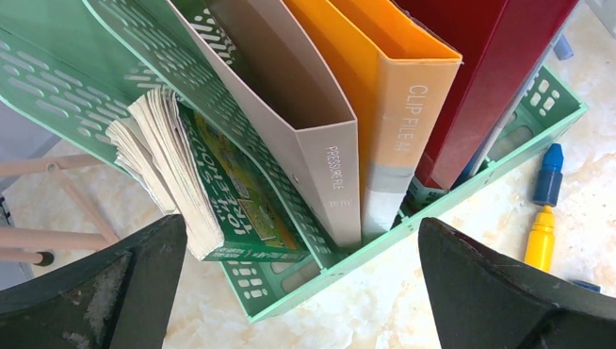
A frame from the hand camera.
How far is it from the spot at pixel (99, 96) over to the spot at pixel (253, 183)? [cm] Number only.
Answer:
15.7
Compared with the spot at pixel (9, 309), is the spot at pixel (99, 96) farther from the camera? Answer yes or no.
Answer:
Yes.
Say the depth of the spot at pixel (434, 41). [cm] Number only.
Answer:
12.6
